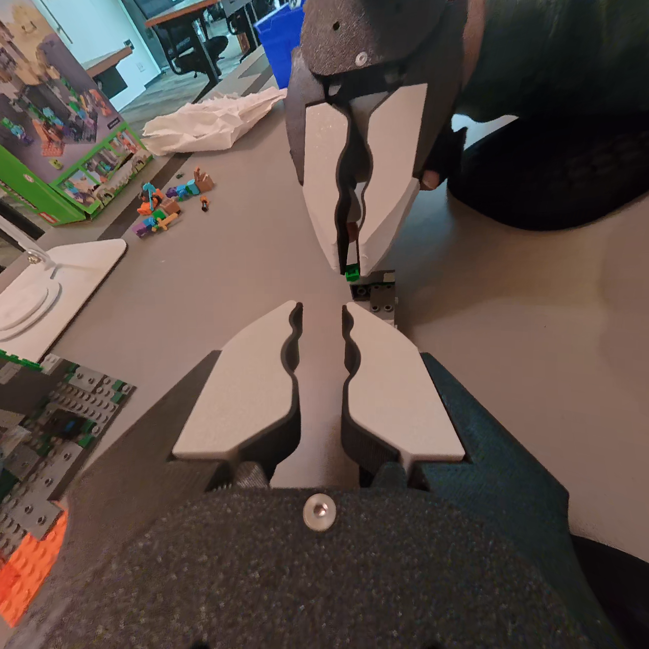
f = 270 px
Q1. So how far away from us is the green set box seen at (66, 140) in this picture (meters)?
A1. 0.391 m.

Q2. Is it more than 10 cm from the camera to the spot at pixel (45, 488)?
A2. Yes.

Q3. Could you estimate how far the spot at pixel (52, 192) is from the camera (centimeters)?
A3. 38.0 cm.

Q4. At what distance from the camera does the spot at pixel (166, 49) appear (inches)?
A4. 104.9 in.

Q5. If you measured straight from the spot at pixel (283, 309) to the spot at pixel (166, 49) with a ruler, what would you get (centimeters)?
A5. 400.7 cm.

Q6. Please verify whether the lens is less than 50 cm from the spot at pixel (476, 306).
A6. Yes.

